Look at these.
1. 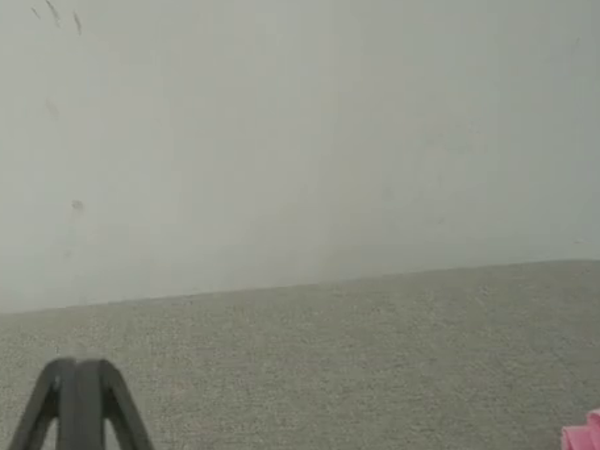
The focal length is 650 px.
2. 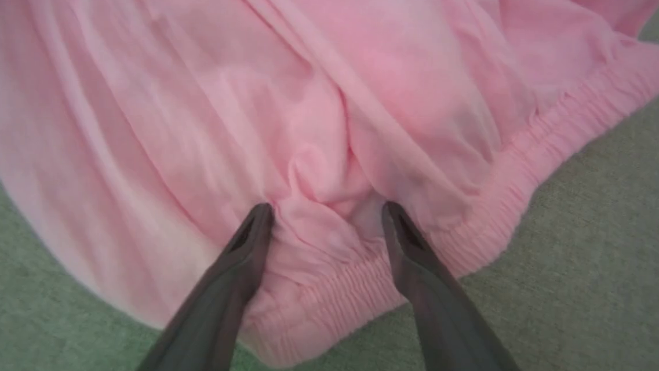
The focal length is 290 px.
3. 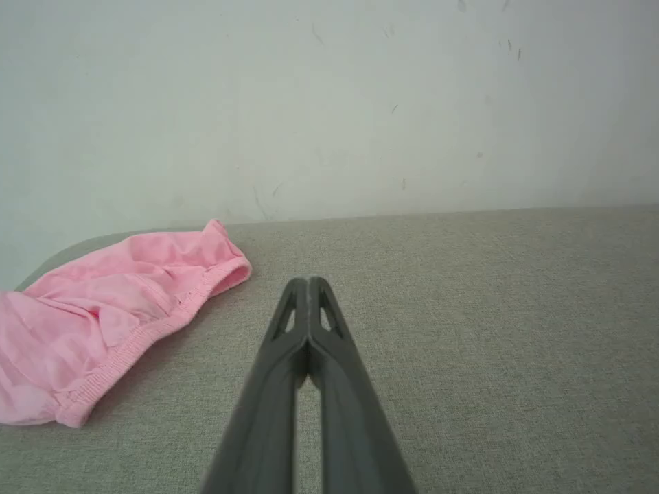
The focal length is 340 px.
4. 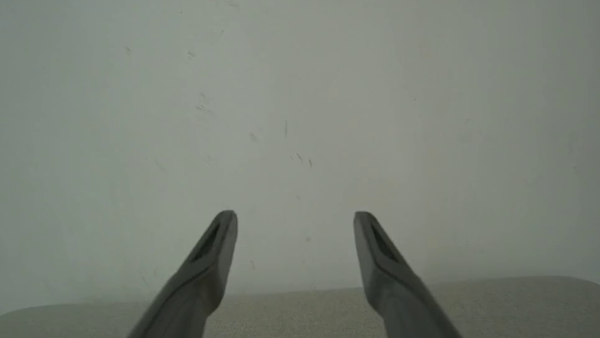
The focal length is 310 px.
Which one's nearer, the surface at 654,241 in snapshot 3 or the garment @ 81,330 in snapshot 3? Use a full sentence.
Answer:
Between the surface at 654,241 in snapshot 3 and the garment @ 81,330 in snapshot 3, the lens is nearest to the garment @ 81,330 in snapshot 3.
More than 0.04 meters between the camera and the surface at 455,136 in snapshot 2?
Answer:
Yes
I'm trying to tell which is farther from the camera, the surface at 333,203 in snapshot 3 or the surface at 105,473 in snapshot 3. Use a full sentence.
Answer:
Of the surface at 333,203 in snapshot 3 and the surface at 105,473 in snapshot 3, the more distant from the viewpoint is the surface at 333,203 in snapshot 3.
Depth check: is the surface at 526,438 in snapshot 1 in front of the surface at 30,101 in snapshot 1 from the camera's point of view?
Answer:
Yes
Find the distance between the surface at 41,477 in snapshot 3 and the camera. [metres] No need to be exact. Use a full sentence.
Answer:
Measured from the camera, the surface at 41,477 in snapshot 3 is 0.21 meters away.
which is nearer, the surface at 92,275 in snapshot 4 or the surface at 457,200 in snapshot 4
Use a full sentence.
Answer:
Of the surface at 92,275 in snapshot 4 and the surface at 457,200 in snapshot 4, the camera is closer to the surface at 457,200 in snapshot 4.
